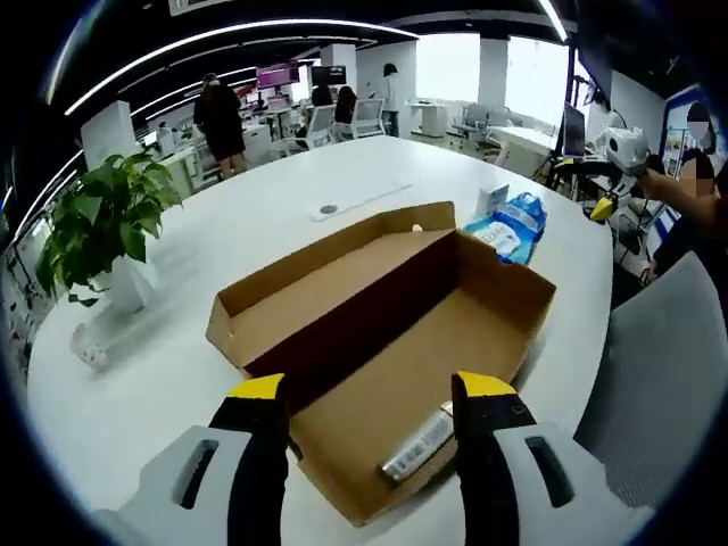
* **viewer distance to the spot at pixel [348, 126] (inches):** 104
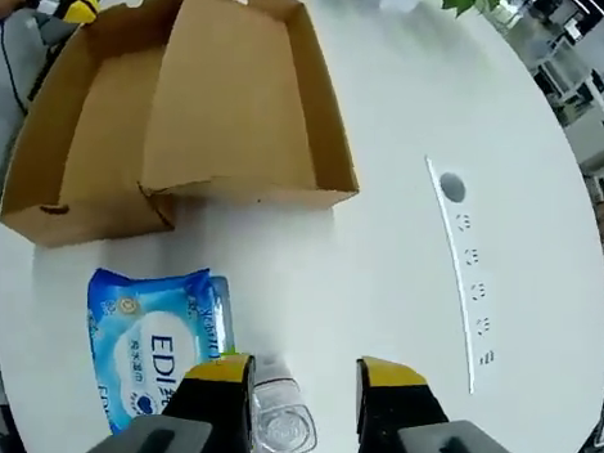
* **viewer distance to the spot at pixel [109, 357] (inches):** 6
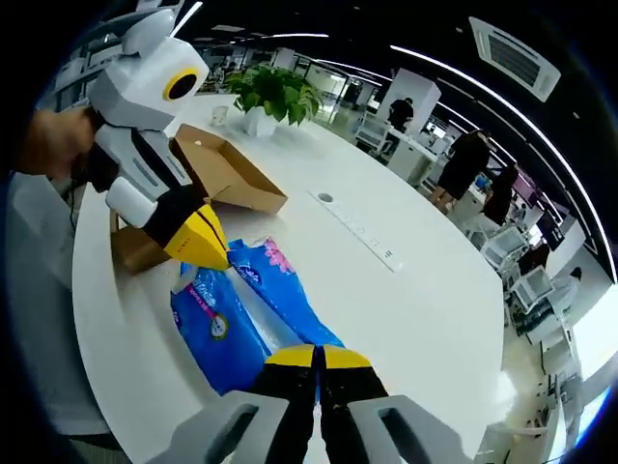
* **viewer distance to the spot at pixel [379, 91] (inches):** 175
